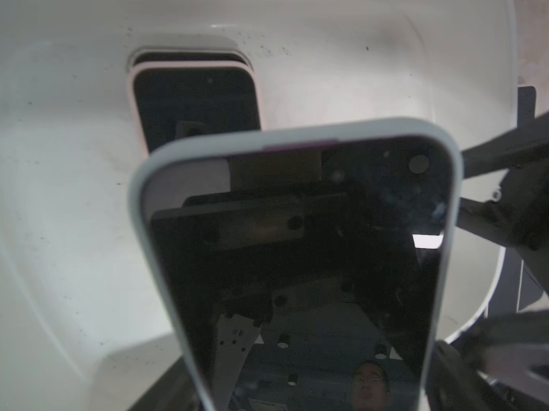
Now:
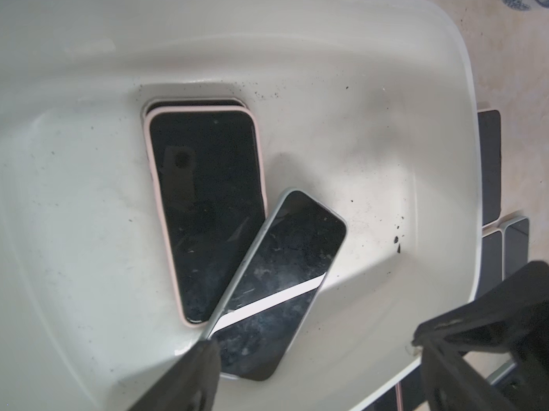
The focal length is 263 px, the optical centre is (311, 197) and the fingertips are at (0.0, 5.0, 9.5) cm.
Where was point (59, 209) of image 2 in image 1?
[40, 167]
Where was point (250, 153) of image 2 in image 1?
[251, 118]
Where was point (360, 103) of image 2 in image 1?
[378, 60]
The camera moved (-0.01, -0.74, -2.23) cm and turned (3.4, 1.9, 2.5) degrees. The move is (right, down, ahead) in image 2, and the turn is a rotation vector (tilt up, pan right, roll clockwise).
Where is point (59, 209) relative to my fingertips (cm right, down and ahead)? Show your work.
Match in image 1: (40, 167)
Lens distortion: small
With the camera's turn undone = (40, 167) rotated by (-3.4, -1.9, -2.5) degrees = (22, 194)
Disparity in x = 22 − 59 = -37 px
Pixels from centre = 22 − 311 = -289 px
Depth = (focal length × move right − pixels from centre × move ahead) / disparity = (263 × (-0.01) − (-289) × (-2.23)) / (-37) = (-2.63 − 644.47) / (-37) = -647.1 / (-37) = 17.5 cm
Right of the camera ≈ -16.9 cm
Down from the camera ≈ 0.7 cm
Offset = (right, down, depth) − fingertips = (-16.9, 0.7, 17.5) − (0.0, 5.0, 9.5) = (-16.9, -4.3, 8.0) cm
Is that point where the fingertips would close? no
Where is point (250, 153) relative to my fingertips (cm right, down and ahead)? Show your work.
Match in image 1: (251, 118)
Lens distortion: small, but non-square pixels can throw off triangulation
Depth by eye ≈ 21.5 cm
Right of the camera ≈ -5.0 cm
Down from the camera ≈ -3.4 cm
Offset = (right, down, depth) − fingertips = (-5.0, -3.4, 21.5) − (0.0, 5.0, 9.5) = (-5.0, -8.4, 12.0) cm
Is that point where the fingertips would close? no
